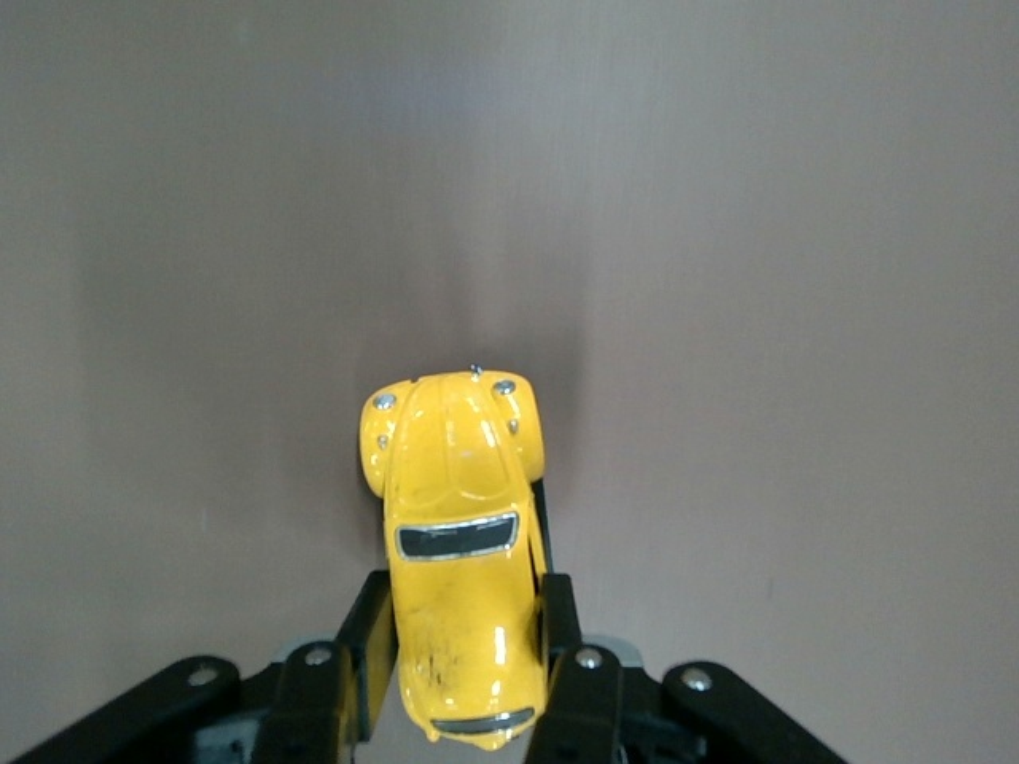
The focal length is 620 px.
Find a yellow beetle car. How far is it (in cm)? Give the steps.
Location: (457, 543)
Edges: (391, 573), (544, 548)
Span in pixels = √((544 - 391)² + (573 - 548)²) = 155 px
Actual span ≈ 3.7 cm
Depth = focal length × actual span / span in pixels = 620 × 3.7 / 155 = 14.8 cm
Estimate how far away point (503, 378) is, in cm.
15.9
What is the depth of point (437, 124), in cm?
16.6
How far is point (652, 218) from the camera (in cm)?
17.3
